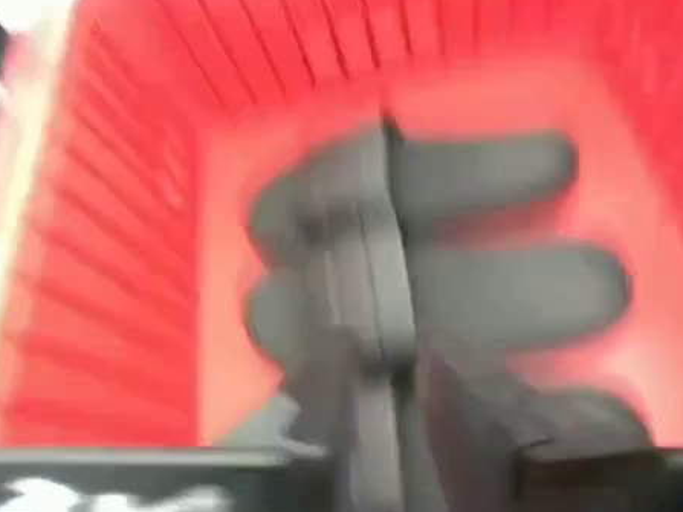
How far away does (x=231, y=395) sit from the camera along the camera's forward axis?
38.2 centimetres

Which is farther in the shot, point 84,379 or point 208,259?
point 208,259

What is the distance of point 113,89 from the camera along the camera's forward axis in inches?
14.58

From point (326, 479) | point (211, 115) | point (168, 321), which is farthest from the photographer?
point (211, 115)

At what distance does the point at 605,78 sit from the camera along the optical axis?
420mm

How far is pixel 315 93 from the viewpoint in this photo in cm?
49.8

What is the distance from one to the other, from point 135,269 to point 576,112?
1.247ft

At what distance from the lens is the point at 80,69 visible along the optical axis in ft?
1.10

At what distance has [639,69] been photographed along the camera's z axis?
1.201 feet

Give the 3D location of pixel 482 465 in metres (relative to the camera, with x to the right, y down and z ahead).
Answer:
(0.020, 0.029, 0.069)

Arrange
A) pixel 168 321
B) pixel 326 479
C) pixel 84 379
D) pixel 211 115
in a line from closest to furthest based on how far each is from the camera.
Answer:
pixel 326 479, pixel 84 379, pixel 168 321, pixel 211 115

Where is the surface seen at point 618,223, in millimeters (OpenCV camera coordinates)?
(208, -24, 371)

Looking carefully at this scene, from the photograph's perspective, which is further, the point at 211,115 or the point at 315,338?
the point at 211,115

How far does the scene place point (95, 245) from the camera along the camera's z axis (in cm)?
31.2

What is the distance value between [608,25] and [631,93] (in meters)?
0.06

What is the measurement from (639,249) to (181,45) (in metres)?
0.41

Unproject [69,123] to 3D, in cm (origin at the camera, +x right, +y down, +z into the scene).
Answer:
(-17.4, -8.5, 31.2)

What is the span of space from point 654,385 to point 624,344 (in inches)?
1.26

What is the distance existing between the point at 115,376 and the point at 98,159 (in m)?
0.15

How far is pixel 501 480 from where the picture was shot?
0.206ft

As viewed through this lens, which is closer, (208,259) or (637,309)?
(637,309)

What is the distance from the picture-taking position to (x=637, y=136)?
38.7 cm

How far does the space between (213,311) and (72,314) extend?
0.497 ft
